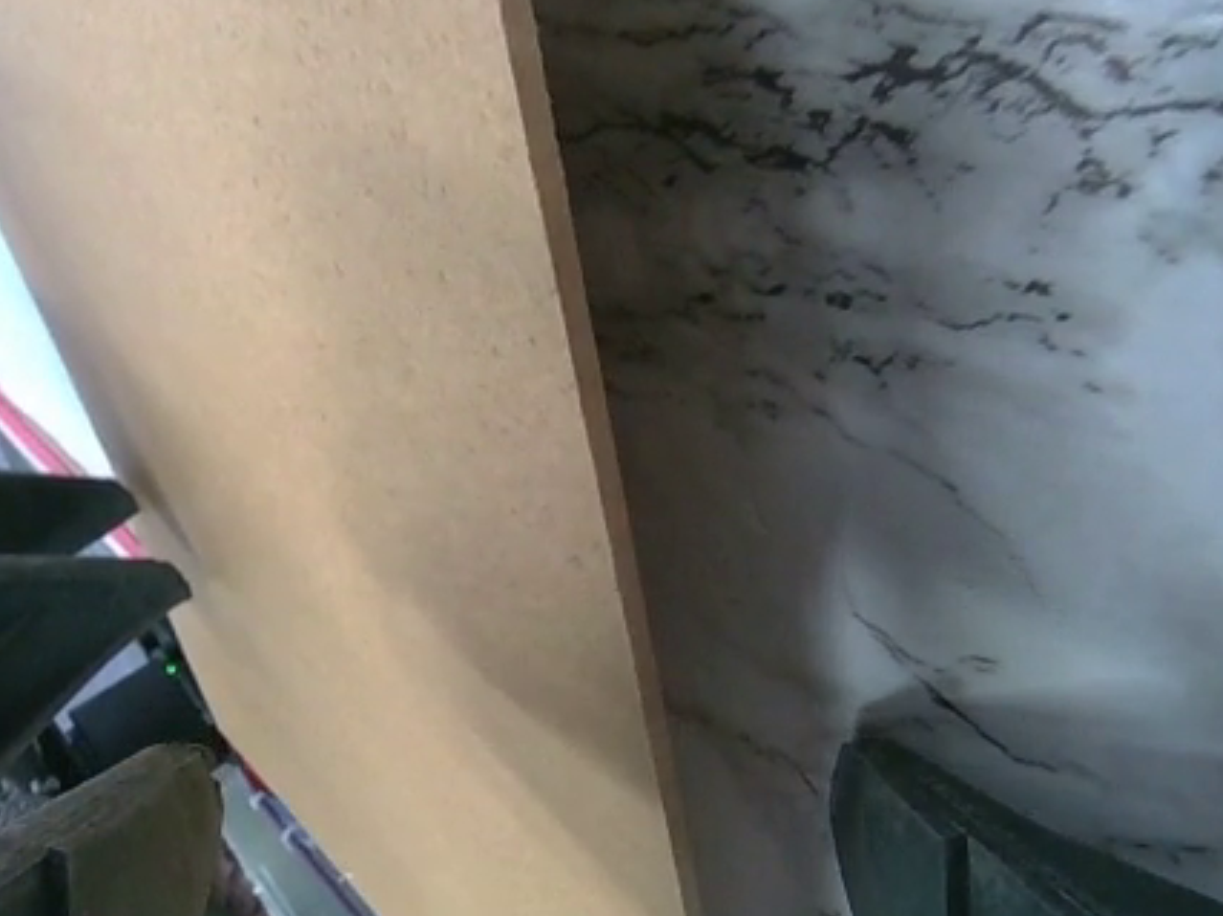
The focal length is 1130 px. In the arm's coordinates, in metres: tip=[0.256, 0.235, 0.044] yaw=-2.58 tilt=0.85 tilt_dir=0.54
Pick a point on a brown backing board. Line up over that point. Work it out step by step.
Brown backing board: at (256, 142)
Going straight down, the gripper lands at: (710, 629)
Offset right in the image ≈ -0.061 m
Offset up in the image ≈ 0.059 m
Image right, in the arm's axes = (cos(yaw), sin(yaw)) = (cos(-2.58), sin(-2.58)) = (-0.846, -0.533)
Image up, in the arm's axes = (-sin(yaw), cos(yaw)) = (0.533, -0.846)
Move = offset right × image right + offset up × image up = -0.061 × (-0.846, -0.533) + 0.059 × (0.533, -0.846) = (0.083, -0.017) m
Target = tip + move = (0.256, 0.235) + (0.083, -0.017) = (0.339, 0.218) m
Length of the move = √(0.083² + (-0.017)²) = 0.085 m
Already lined up (within 0.02 m)? 0.085 ≥ 0.02, so no
